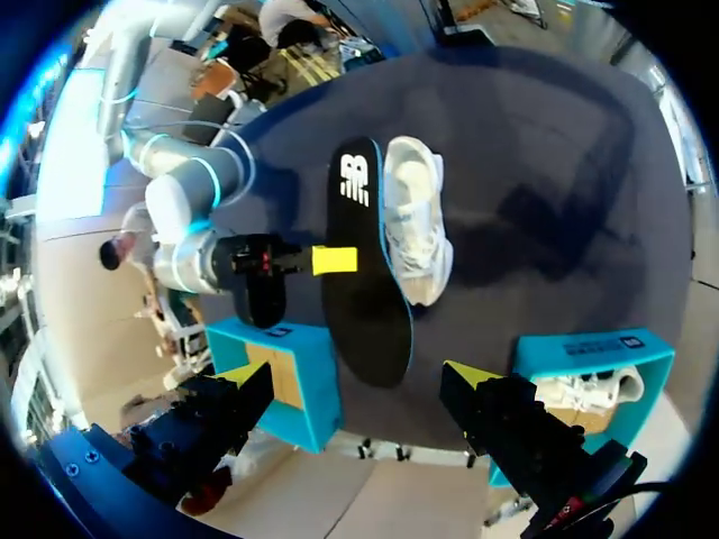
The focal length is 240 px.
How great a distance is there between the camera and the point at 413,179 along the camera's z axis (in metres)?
0.387

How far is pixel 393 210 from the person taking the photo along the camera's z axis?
28.1cm

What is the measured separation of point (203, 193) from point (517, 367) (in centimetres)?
60.0

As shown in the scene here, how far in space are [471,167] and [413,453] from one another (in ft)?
5.899

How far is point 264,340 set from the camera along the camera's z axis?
1.569ft

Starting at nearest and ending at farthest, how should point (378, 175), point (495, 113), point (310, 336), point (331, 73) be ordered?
point (378, 175) → point (495, 113) → point (310, 336) → point (331, 73)

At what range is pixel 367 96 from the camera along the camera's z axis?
43.0cm

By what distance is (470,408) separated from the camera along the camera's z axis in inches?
2.82

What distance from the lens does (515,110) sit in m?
0.300

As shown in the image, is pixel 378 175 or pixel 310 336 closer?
pixel 378 175

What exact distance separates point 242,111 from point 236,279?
1.506 meters

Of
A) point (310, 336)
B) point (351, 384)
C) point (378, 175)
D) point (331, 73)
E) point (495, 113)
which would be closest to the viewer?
point (378, 175)

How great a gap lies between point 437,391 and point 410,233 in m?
0.353

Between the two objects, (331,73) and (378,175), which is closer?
(378,175)

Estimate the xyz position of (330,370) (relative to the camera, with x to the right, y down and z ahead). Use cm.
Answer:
(-6.4, 22.7, 53.5)

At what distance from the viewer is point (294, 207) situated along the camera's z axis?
55.2 cm

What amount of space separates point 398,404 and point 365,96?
0.726 metres

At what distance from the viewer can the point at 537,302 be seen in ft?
1.128

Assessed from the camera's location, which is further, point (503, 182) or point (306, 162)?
point (306, 162)

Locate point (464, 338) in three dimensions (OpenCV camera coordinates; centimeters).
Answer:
(20.7, 12.3, 41.6)

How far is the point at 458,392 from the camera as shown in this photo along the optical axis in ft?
0.273

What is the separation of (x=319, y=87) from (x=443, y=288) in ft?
1.914

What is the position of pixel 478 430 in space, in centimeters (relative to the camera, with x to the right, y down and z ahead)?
(4.2, 5.4, 6.2)
